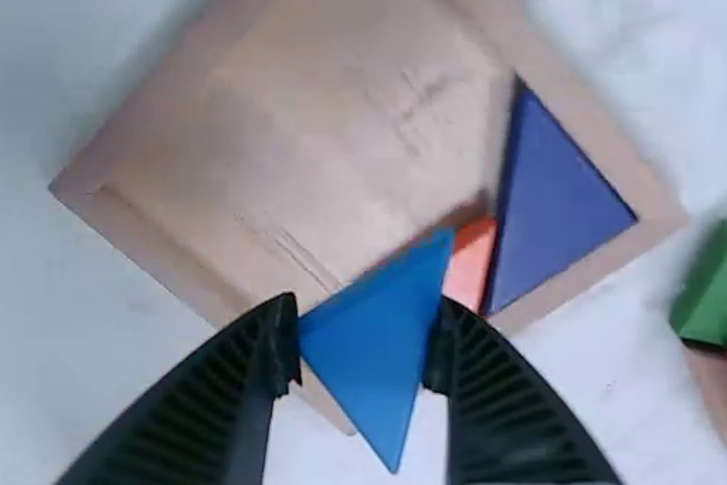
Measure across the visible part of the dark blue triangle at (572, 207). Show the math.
Physical span ≈ 3.5 cm
Edges: (498, 197), (635, 216)
Span in the image = √((635 - 498)² + (216 - 197)²) = 138 px
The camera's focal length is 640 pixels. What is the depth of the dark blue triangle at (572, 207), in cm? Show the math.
Depth = focal length · physical span / span in the image = 640 · 3.5 / 138 = 16.2 cm
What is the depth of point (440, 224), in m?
0.176
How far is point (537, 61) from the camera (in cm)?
14.8
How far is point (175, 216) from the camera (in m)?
0.178
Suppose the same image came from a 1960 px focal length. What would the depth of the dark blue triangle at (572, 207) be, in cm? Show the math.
Depth = focal length · physical span / span in the image = 1960 · 3.5 / 138 = 49.7 cm
